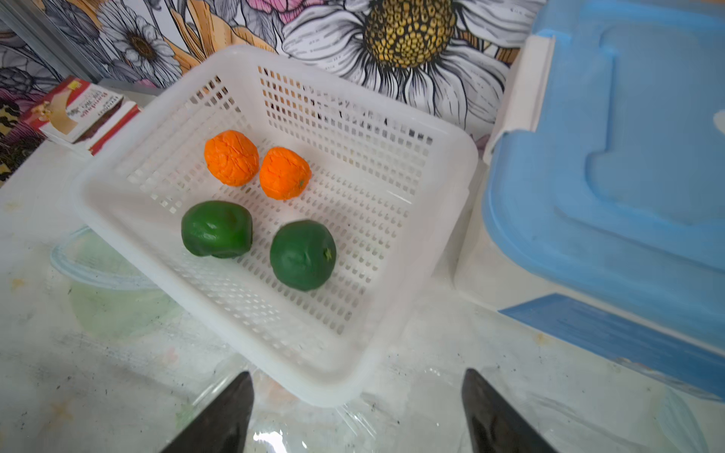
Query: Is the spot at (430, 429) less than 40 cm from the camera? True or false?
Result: True
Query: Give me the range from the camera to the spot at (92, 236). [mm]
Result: About 358 mm
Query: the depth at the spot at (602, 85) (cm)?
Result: About 17.9 cm
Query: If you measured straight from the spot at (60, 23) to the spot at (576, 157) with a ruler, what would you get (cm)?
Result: About 77.8 cm
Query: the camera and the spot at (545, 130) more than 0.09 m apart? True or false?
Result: True
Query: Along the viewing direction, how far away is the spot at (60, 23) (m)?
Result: About 0.447 m
